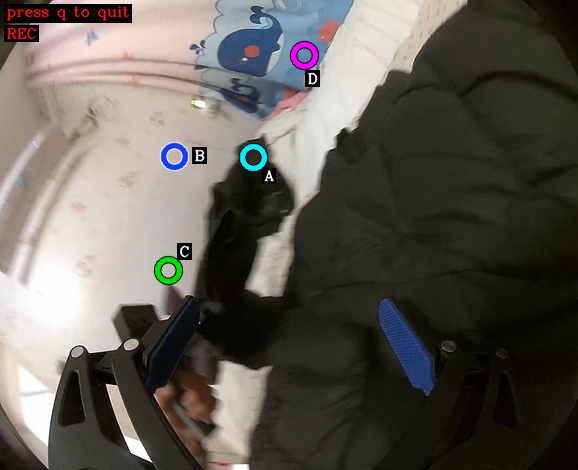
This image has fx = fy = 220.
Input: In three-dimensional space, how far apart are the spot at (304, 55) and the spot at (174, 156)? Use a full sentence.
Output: Measured in 3D, the distance from the spot at (304, 55) to the spot at (174, 156) is 93.6 cm.
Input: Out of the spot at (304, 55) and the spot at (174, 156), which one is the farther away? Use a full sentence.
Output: Between the spot at (174, 156) and the spot at (304, 55), the one that lies farther from the camera is the spot at (174, 156).
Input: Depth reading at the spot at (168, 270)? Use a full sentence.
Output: By my estimate, the spot at (168, 270) is 93.6 cm from the camera.
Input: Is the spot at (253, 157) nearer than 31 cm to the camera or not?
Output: Nope.
